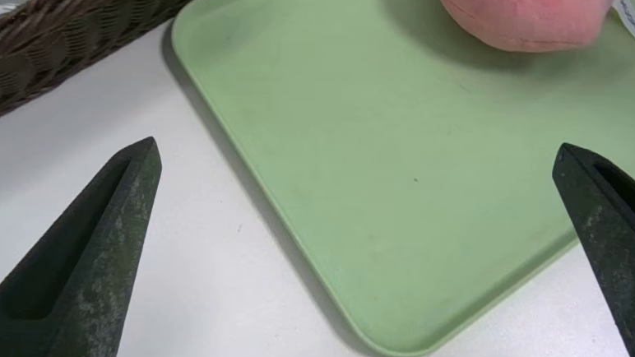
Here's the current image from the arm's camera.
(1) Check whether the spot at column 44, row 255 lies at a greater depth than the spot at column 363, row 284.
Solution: no
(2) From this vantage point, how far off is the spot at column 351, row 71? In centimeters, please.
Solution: 36.2 cm
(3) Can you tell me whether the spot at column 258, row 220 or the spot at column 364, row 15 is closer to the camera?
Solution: the spot at column 258, row 220
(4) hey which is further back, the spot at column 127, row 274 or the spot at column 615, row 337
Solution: the spot at column 615, row 337
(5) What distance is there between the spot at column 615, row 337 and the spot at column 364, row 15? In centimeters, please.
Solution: 26.4 cm
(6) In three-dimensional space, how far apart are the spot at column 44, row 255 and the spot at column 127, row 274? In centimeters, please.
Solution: 1.9 cm
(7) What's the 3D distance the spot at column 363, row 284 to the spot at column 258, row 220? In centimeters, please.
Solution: 7.3 cm
